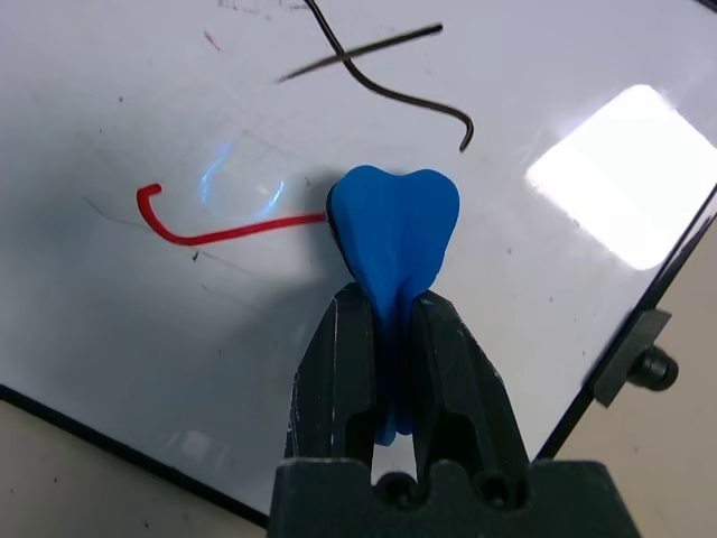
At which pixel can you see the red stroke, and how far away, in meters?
[223, 232], 0.128 meters

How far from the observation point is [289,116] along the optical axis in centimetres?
12.3

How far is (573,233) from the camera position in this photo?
0.125 metres

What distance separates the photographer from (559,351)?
0.422ft

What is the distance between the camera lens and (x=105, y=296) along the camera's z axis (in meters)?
0.132

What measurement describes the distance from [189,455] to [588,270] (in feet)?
0.428

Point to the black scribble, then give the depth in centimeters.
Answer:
(350,65), 12.1 centimeters

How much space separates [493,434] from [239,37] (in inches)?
4.60

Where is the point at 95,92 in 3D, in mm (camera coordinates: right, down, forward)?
(-74, -50, 125)

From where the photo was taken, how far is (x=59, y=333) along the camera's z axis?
0.438 feet

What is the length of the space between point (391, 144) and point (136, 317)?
0.091 meters

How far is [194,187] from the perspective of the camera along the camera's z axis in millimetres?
127

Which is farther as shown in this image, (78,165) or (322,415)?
(78,165)

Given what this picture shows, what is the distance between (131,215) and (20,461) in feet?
0.249

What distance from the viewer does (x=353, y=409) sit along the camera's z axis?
2.86 inches

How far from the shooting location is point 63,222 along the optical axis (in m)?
0.130

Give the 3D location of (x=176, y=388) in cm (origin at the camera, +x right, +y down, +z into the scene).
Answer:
(-5.4, 3.7, 13.5)

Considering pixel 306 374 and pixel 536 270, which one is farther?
pixel 536 270
